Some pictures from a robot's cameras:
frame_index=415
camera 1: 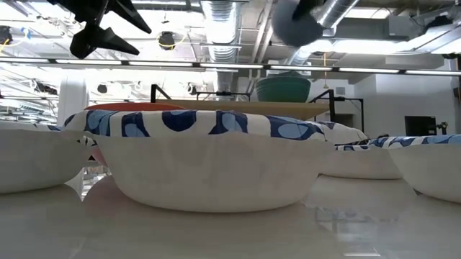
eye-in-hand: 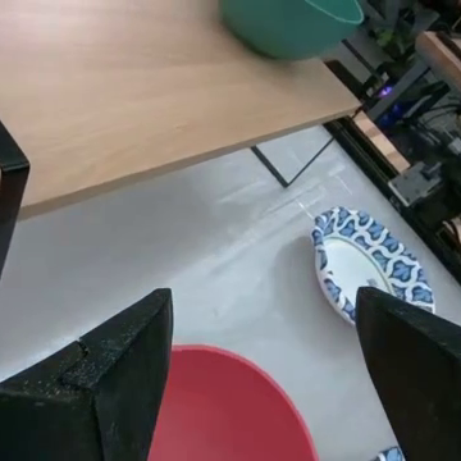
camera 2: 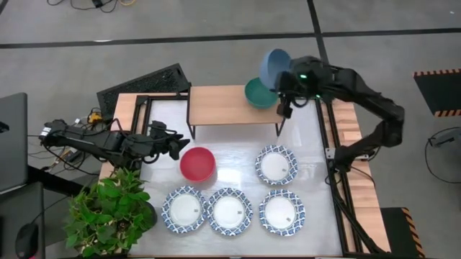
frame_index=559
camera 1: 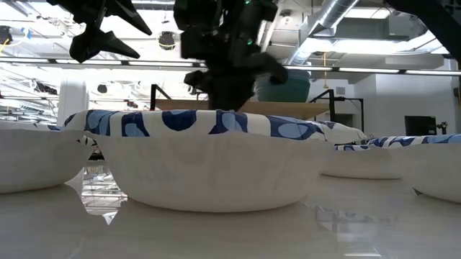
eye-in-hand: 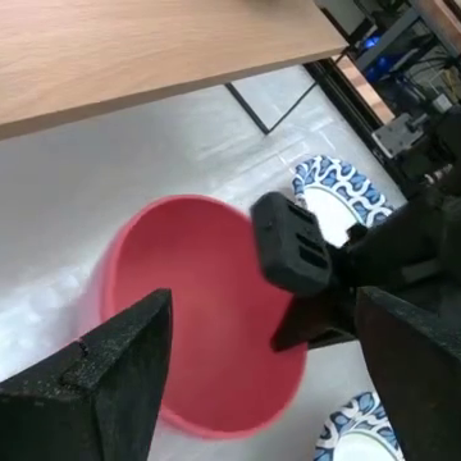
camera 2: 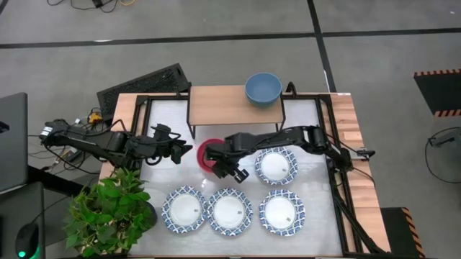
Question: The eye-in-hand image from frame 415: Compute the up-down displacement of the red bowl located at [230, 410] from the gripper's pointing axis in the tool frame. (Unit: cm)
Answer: 14.7 cm down.

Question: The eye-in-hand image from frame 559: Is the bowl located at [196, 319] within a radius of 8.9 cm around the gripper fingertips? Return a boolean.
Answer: False

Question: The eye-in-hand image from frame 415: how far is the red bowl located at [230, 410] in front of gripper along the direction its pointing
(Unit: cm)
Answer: 12.2 cm.

